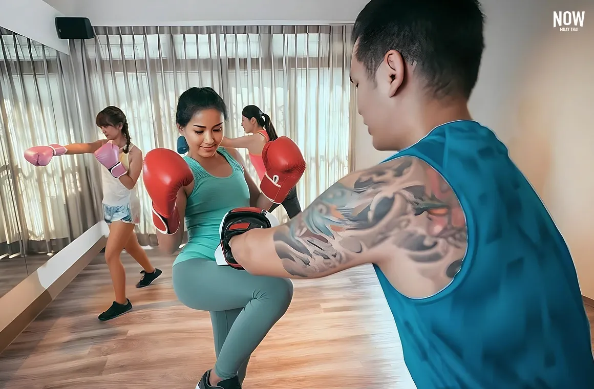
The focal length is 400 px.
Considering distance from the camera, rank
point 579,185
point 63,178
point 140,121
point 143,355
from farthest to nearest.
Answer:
point 140,121, point 63,178, point 579,185, point 143,355

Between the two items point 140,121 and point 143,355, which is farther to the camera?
point 140,121

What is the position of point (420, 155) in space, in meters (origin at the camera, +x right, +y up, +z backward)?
(0.18, 0.06, -0.58)

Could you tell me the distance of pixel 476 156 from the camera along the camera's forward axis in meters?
0.59

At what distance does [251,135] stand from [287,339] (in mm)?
1559

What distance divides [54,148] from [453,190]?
2.80 m

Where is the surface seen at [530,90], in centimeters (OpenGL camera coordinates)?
(161, 72, -278)

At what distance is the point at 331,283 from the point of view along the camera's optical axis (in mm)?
3057

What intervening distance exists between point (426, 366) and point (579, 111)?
97.9 inches

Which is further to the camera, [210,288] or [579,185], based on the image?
[579,185]

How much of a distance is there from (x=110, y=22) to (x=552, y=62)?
3460mm

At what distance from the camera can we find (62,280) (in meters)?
2.97

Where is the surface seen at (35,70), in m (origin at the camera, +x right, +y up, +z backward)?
(-1.77, 0.84, -2.72)

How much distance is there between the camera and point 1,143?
2234 millimetres

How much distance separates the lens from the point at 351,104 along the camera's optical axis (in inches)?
157

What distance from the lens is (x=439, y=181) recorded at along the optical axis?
1.85 feet

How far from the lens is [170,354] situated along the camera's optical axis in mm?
2133

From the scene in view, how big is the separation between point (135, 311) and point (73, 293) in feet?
2.17

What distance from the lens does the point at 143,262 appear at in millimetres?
2988

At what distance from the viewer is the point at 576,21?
7.90ft

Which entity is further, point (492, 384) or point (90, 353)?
point (90, 353)

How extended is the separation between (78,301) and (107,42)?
7.43 ft

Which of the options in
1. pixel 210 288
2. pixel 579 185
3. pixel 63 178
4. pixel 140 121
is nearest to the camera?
pixel 210 288
